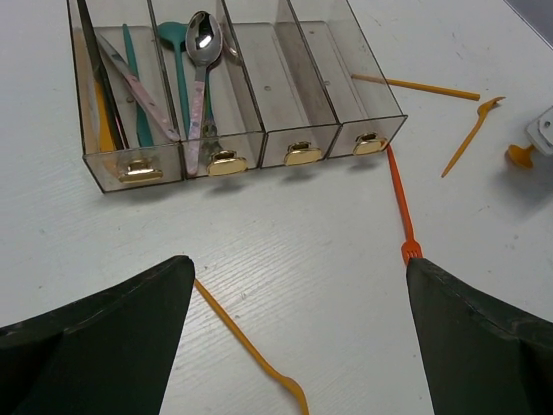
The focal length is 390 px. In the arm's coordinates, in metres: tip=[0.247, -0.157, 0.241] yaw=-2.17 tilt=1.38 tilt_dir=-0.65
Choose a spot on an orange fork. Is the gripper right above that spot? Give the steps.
Orange fork: at (410, 248)
Spot straight below the gripper: (245, 357)
Offset right in the image ≈ 0.167 m
Offset up in the image ≈ 0.119 m
Image right, in the arm's axes = (cos(yaw), sin(yaw)) = (cos(-2.17), sin(-2.17)) = (-0.564, -0.826)
Image up, in the arm's axes = (-sin(yaw), cos(yaw)) = (0.826, -0.564)
Move = offset right · image right + offset up · image up = 0.167 · (-0.564, -0.826) + 0.119 · (0.826, -0.564) = (0.004, -0.205) m
Target = tip + move = (0.247, -0.157) + (0.004, -0.205) = (0.251, -0.362) m
Length of the move = √(0.004² + (-0.205)²) = 0.205 m
Lined up (within 0.02 m)? 0.205 ≥ 0.02, so no
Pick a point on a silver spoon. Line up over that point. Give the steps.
Silver spoon: at (203, 42)
Spot straight below the gripper: (245, 357)
Offset right in the image ≈ -0.080 m
Offset up in the image ≈ 0.339 m
Image right, in the arm's axes = (cos(yaw), sin(yaw)) = (cos(-2.17), sin(-2.17)) = (-0.564, -0.826)
Image up, in the arm's axes = (-sin(yaw), cos(yaw)) = (0.826, -0.564)
Move = offset right · image right + offset up · image up = -0.080 · (-0.564, -0.826) + 0.339 · (0.826, -0.564) = (0.325, -0.125) m
Target = tip + move = (0.247, -0.157) + (0.325, -0.125) = (0.572, -0.282) m
Length of the move = √(0.325² + (-0.125)²) = 0.348 m
Lined up to begin with (within 0.02 m)? 0.348 ≥ 0.02, so no
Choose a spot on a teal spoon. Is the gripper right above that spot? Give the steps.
Teal spoon: at (145, 132)
Spot straight below the gripper: (245, 357)
Offset right in the image ≈ -0.124 m
Offset up in the image ≈ 0.221 m
Image right, in the arm's axes = (cos(yaw), sin(yaw)) = (cos(-2.17), sin(-2.17)) = (-0.564, -0.826)
Image up, in the arm's axes = (-sin(yaw), cos(yaw)) = (0.826, -0.564)
Move = offset right · image right + offset up · image up = -0.124 · (-0.564, -0.826) + 0.221 · (0.826, -0.564) = (0.252, -0.022) m
Target = tip + move = (0.247, -0.157) + (0.252, -0.022) = (0.499, -0.179) m
Length of the move = √(0.252² + (-0.022)²) = 0.253 m
Lined up (within 0.02 m)? 0.253 ≥ 0.02, so no
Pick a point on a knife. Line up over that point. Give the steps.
Knife: at (105, 93)
Spot straight below the gripper: (245, 357)
Offset right in the image ≈ -0.168 m
Offset up in the image ≈ 0.249 m
Image right, in the arm's axes = (cos(yaw), sin(yaw)) = (cos(-2.17), sin(-2.17)) = (-0.564, -0.826)
Image up, in the arm's axes = (-sin(yaw), cos(yaw)) = (0.826, -0.564)
Move = offset right · image right + offset up · image up = -0.168 · (-0.564, -0.826) + 0.249 · (0.826, -0.564) = (0.300, -0.002) m
Target = tip + move = (0.247, -0.157) + (0.300, -0.002) = (0.547, -0.159) m
Length of the move = √(0.300² + (-0.002)²) = 0.300 m
Lined up to begin with (within 0.02 m)? 0.300 ≥ 0.02, so no
